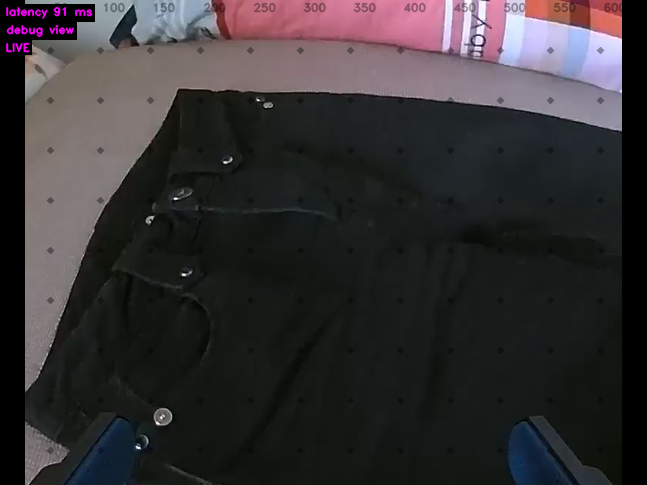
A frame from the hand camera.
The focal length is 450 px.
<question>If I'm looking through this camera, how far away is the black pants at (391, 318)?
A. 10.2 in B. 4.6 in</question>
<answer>A</answer>
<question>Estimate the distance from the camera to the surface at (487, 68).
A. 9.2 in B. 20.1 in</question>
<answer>B</answer>
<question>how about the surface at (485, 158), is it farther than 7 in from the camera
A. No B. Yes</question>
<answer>B</answer>
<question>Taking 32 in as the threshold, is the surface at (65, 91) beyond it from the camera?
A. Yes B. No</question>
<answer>B</answer>
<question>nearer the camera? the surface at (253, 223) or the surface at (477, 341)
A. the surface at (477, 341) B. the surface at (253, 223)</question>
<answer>A</answer>
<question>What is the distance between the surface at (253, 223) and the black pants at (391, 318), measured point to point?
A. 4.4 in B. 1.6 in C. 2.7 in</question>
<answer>A</answer>
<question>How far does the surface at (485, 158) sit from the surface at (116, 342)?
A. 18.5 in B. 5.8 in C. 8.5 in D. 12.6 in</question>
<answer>D</answer>
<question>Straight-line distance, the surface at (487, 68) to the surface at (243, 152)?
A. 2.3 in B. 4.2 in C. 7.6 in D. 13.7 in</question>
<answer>D</answer>
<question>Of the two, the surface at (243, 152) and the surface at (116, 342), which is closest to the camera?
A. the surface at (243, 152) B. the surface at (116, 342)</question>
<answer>B</answer>
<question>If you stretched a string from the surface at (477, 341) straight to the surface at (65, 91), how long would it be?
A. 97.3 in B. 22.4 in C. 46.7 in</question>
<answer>B</answer>
